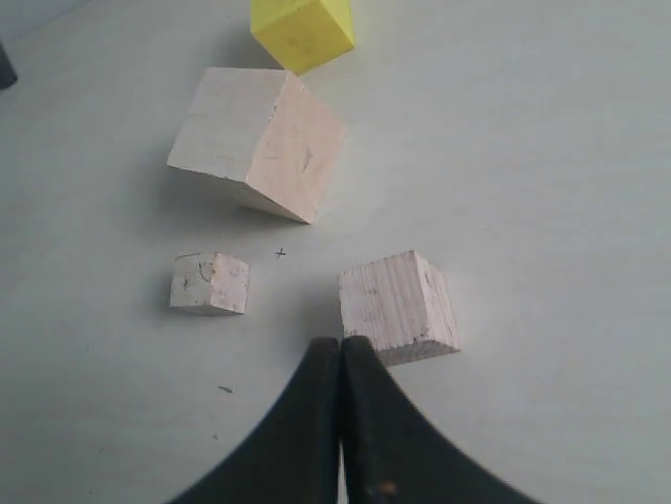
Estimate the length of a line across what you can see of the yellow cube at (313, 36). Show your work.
Actual size ≈ 7.7 cm
Edge pixels: (255, 36), (353, 36)
Apparent size = 353 - 255 = 98 px
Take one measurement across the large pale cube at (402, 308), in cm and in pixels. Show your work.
Actual size ≈ 6.5 cm
Edge pixels: (343, 321), (448, 298)
Apparent size = sqrt((448 - 343)^2 + (321 - 298)^2) = 107 px
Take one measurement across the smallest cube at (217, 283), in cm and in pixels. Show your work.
Actual size ≈ 5.6 cm
Edge pixels: (172, 283), (249, 283)
Apparent size = 249 - 172 = 77 px
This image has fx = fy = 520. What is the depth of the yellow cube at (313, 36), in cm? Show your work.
Depth = focal length * actual size / apparent size = 520 * 7.7 / 98 = 40.9 cm
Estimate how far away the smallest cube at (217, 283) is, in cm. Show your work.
Depth = focal length * actual size / apparent size = 520 * 5.6 / 77 = 37.8 cm
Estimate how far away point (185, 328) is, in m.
0.417
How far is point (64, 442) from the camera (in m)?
0.445
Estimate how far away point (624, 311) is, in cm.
26.9
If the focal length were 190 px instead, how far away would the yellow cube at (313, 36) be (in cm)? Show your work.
Depth = focal length * actual size / apparent size = 190 * 7.7 / 98 = 14.9 cm
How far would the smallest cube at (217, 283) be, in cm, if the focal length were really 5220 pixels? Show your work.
Depth = focal length * actual size / apparent size = 5220 * 5.6 / 77 = 379.6 cm
